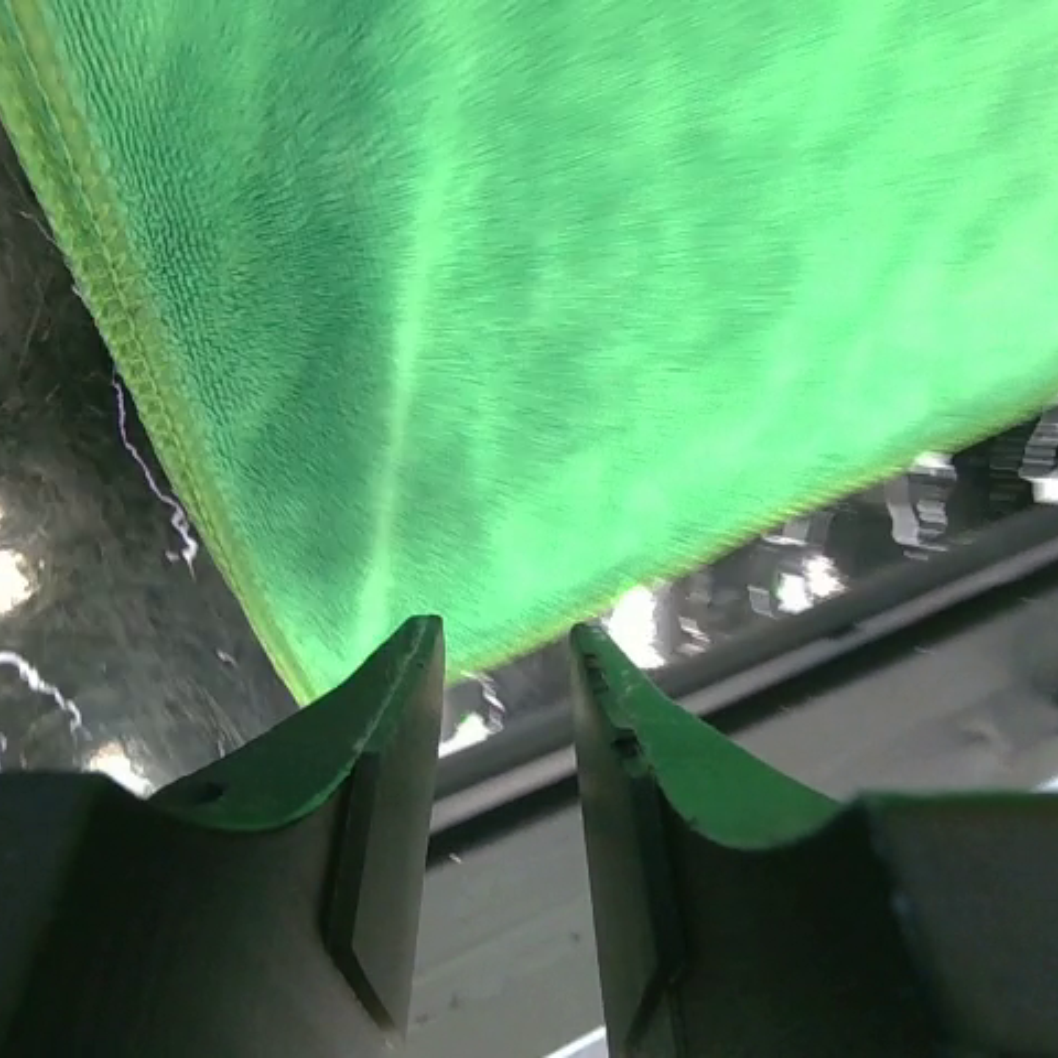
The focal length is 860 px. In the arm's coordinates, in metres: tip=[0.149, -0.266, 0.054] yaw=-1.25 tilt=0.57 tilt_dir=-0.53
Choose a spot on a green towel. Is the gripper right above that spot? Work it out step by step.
Green towel: at (497, 303)
Going straight down, the gripper lands at: (427, 547)
Gap right in the picture ≈ 0.015 m
Gap up in the picture ≈ 0.050 m
Picture right, in the arm's axes = (cos(yaw), sin(yaw)) = (cos(-1.25), sin(-1.25)) = (0.315, -0.949)
Picture up, in the arm's axes = (-sin(yaw), cos(yaw)) = (0.949, 0.315)
Move = gap right × picture right + gap up × picture up = 0.015 × (0.315, -0.949) + 0.050 × (0.949, 0.315) = (0.052, 0.002) m
Goal = tip + move = (0.149, -0.266) + (0.052, 0.002) = (0.201, -0.264) m
Length of the move = √(0.052² + 0.002²) = 0.052 m
Lined up (within 0.02 m)? 0.052 ≥ 0.02, so no
